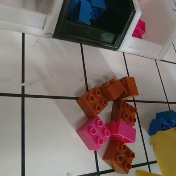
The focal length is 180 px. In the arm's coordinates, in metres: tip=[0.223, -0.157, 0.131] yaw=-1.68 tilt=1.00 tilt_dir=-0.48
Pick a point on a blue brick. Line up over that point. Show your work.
Blue brick: pixel (165, 123)
Going straight down, the gripper lands at: (9, 148)
Offset right in the image ≈ 0.246 m
Offset up in the image ≈ 0.042 m
Image right, in the arm's axes = (cos(yaw), sin(yaw)) = (cos(-1.68), sin(-1.68)) = (-0.109, -0.994)
Image up, in the arm's axes = (-sin(yaw), cos(yaw)) = (0.994, -0.109)
Move = offset right × image right + offset up × image up = 0.246 × (-0.109, -0.994) + 0.042 × (0.994, -0.109) = (0.015, -0.249) m
Goal = tip + move = (0.223, -0.157) + (0.015, -0.249) = (0.238, -0.406) m
Length of the move = √(0.015² + (-0.249)²) = 0.249 m
Lined up already (within 0.02 m)? 0.249 ≥ 0.02, so no
